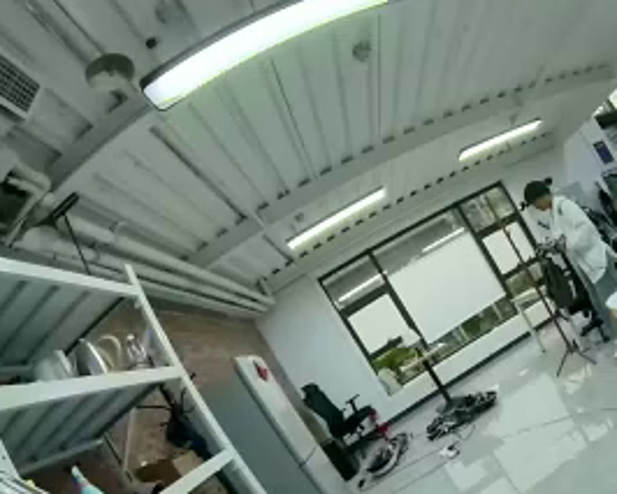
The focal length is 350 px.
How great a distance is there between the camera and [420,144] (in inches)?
149.55

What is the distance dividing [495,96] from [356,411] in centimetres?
427.1

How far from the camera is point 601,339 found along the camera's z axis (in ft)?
8.12

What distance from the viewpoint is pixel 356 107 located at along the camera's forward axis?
3.15 meters

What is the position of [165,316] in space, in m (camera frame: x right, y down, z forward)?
(-1.281, 0.546, 3.281)

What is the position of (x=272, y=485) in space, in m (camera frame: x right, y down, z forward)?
(-0.352, 1.518, 2.081)

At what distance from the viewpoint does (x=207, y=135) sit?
2.66m

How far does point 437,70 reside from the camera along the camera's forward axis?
3062mm

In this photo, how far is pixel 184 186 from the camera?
300.1cm

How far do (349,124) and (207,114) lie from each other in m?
1.29

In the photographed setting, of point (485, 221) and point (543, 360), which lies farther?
point (485, 221)

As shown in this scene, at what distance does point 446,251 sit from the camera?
15.585ft

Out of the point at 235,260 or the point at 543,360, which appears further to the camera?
the point at 235,260

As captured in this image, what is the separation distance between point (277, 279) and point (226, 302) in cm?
115.1

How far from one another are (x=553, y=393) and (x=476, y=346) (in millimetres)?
2191

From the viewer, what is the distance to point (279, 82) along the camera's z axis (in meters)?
2.54

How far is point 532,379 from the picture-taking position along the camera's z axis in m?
2.70

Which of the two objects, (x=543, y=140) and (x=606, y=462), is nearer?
(x=606, y=462)

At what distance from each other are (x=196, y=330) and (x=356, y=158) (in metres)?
2.33

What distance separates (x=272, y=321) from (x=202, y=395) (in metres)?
2.95

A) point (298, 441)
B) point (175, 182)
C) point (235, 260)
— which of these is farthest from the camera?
point (235, 260)

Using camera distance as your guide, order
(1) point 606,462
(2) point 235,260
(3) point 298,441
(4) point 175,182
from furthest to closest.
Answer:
1. (2) point 235,260
2. (4) point 175,182
3. (3) point 298,441
4. (1) point 606,462

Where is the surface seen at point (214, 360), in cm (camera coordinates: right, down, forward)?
(-95.8, 104.3, 351.8)
